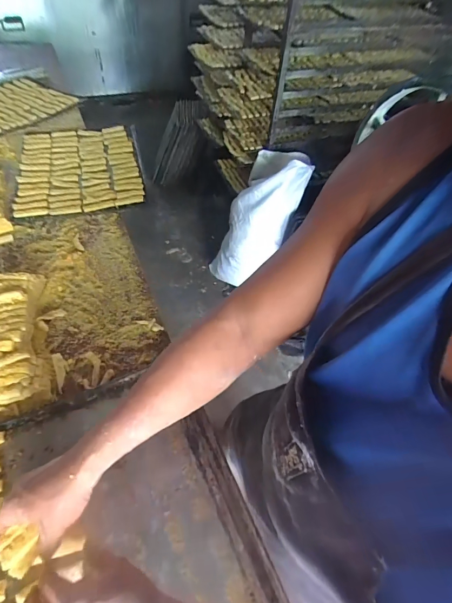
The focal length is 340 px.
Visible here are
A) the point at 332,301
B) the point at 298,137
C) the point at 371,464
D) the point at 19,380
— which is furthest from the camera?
the point at 298,137

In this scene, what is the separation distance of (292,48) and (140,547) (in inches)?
58.58

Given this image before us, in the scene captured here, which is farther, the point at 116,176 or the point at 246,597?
the point at 116,176

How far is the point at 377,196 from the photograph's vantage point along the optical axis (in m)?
0.253

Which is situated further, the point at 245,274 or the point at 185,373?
the point at 245,274

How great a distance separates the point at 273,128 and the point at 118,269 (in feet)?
3.501

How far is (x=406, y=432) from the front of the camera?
0.224 metres

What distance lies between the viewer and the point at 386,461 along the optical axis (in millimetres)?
235

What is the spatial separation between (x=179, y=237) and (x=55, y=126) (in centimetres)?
97.2

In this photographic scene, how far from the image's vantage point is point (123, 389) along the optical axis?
533mm

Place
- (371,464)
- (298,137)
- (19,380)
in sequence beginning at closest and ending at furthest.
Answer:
(371,464) → (19,380) → (298,137)

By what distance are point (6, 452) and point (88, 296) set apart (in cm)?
30.2

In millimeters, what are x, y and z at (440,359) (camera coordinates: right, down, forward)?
(130, 35, 208)

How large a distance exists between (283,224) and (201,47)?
932 mm

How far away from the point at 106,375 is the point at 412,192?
50.7 centimetres

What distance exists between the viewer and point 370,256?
0.828 feet

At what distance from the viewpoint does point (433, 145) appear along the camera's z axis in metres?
0.232

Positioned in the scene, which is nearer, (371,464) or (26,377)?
(371,464)

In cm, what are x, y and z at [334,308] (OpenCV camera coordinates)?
(9.3, 0.6, 29.4)

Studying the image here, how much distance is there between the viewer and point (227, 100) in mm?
1437

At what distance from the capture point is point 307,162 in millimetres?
1359

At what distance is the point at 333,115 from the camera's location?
59.55 inches

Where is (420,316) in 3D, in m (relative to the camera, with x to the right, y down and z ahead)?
(0.123, 0.009, 0.218)
